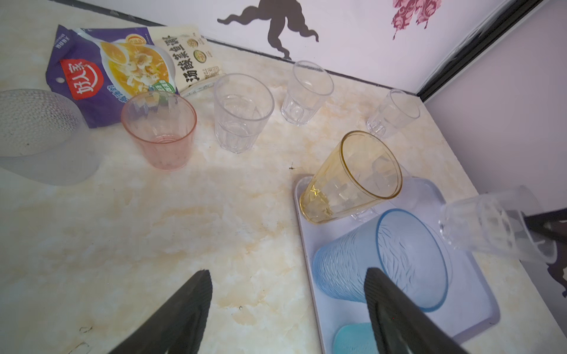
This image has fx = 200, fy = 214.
Operator: Which way should someone move the soup packet at (107, 64) so it appears centred left-to-right in the photo, with the camera unchanged?
Robot: right
Operator: Is the tray at (467, 314) placed to the right of the hand? Reply YES or NO.
Robot: YES
Operator: What's the vertical direction in the image for the gripper to retreat from the tray at (467, 314)?
Robot: up
Operator: In the wrist camera image, which vertical direction is the tray at (467, 314) from the soup packet at (107, 64)? Reply with down or up.
Robot: down
Operator: Moving the gripper 8 in ahead, are its fingertips left short of the tray at (467, 314)? Reply YES or NO.
Robot: NO
